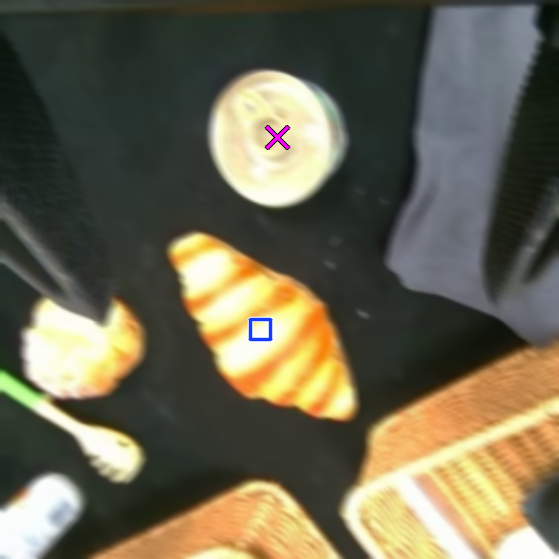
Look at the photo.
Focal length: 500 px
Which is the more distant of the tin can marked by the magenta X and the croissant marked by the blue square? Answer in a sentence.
The more distant is the croissant.
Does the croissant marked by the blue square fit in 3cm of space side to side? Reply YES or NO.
NO
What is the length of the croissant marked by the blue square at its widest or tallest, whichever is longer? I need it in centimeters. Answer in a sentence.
My estimate is 12cm.
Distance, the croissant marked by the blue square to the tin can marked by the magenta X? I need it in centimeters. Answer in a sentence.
My estimate is 11cm.
